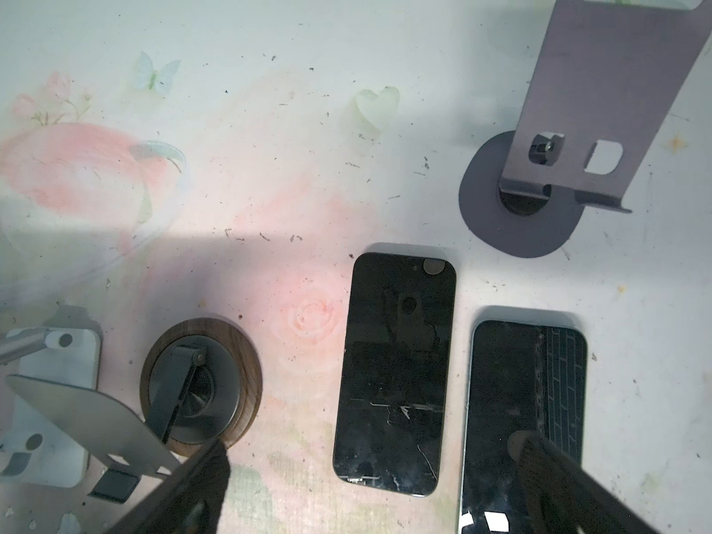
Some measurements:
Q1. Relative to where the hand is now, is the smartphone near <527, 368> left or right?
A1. right

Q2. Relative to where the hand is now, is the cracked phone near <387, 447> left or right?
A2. right

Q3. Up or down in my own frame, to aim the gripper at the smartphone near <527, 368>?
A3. down

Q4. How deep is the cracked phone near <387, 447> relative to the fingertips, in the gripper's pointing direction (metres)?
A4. 0.072

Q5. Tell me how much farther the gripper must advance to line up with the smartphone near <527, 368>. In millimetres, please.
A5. 91

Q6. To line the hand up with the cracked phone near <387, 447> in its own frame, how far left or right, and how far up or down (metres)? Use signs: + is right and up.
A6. (0.013, -0.100)

